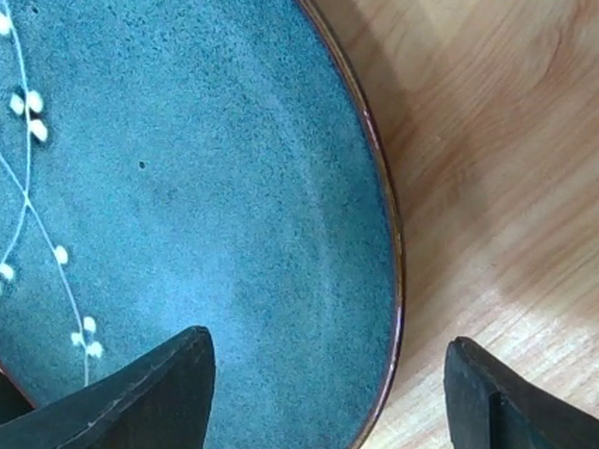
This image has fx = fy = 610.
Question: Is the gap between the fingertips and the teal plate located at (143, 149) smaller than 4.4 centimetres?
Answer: Nope.

